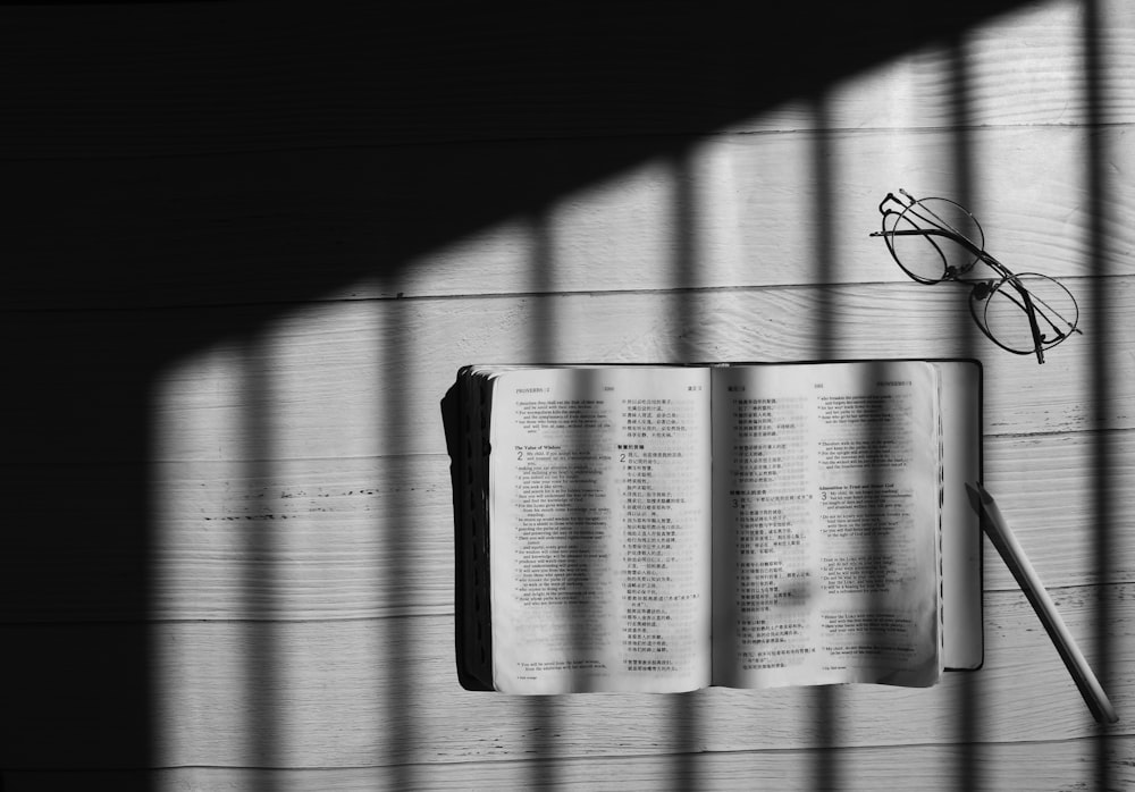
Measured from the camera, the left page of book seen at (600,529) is 0.533 m away.
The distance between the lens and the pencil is 0.538 m.
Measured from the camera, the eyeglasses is 0.535 m away.
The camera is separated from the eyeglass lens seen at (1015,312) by 0.536 m.
